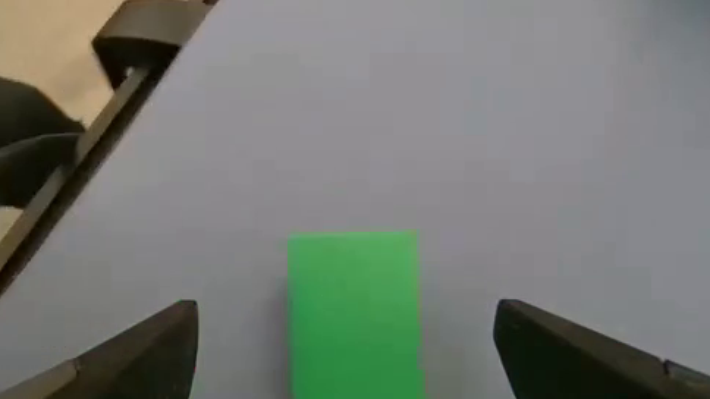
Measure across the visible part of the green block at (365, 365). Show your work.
Actual size ~ 2.8 cm
Edges: (292, 369), (419, 363)
Apparent size = sqrt((419 - 292)**2 + (369 - 363)**2) = 127 px
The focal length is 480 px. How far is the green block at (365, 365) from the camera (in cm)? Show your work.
Depth = focal length * actual size / apparent size = 480 * 2.8 / 127 = 10.6 cm
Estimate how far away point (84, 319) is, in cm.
12.5
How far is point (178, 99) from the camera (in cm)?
16.4
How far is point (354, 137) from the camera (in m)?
0.157
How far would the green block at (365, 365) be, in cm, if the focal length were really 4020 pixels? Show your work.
Depth = focal length * actual size / apparent size = 4020 * 2.8 / 127 = 88.6 cm
